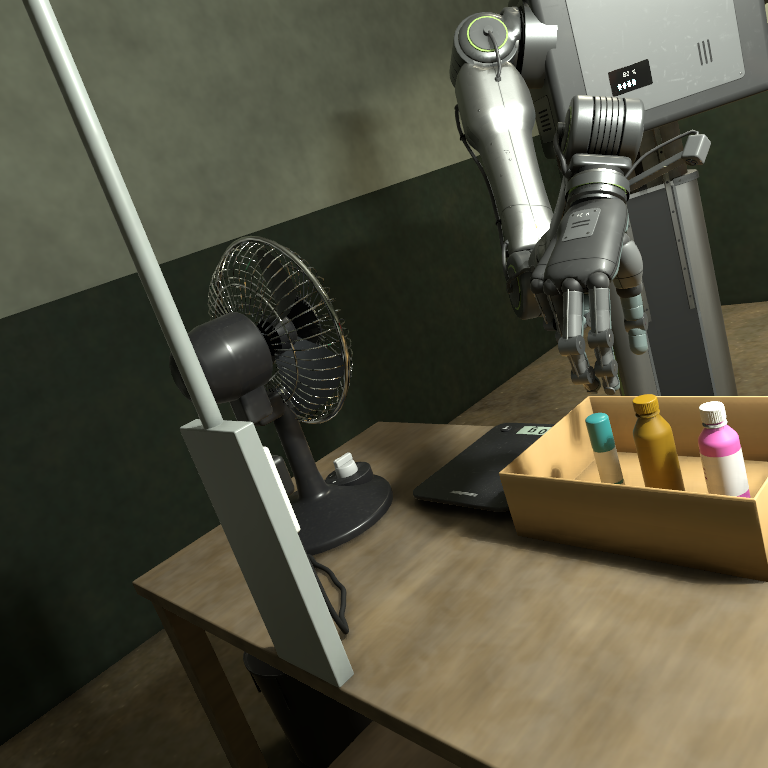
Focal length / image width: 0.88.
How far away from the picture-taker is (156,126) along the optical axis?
225.4 centimetres

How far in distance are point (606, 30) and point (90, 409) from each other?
173.6 centimetres

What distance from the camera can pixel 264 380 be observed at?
0.865 meters

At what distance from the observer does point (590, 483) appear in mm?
656

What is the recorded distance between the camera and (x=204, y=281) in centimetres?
235.9

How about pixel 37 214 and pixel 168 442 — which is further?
pixel 168 442

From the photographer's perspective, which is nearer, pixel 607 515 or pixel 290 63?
pixel 607 515

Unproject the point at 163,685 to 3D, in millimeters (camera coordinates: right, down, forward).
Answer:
(-629, 860, 1941)

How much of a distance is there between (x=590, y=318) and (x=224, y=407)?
1910 millimetres

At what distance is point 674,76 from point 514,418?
197.2 cm

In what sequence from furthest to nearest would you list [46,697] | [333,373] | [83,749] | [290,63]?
[290,63] → [46,697] → [83,749] → [333,373]

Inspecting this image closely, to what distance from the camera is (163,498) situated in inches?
88.53

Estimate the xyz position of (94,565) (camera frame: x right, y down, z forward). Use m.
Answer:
(-0.893, 0.560, 2.098)

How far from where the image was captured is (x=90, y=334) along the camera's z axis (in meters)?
2.099

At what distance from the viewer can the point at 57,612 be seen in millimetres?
2024

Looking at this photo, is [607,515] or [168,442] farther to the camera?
[168,442]

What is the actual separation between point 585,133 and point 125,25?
6.631ft

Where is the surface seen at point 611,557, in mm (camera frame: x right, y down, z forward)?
(224, 171, 669)

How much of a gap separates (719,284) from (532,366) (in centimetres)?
102.8

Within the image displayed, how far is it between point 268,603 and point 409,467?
425mm

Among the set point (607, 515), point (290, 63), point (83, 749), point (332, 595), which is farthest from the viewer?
point (290, 63)

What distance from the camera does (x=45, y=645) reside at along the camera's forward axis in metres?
2.001

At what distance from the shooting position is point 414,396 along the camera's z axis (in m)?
3.036
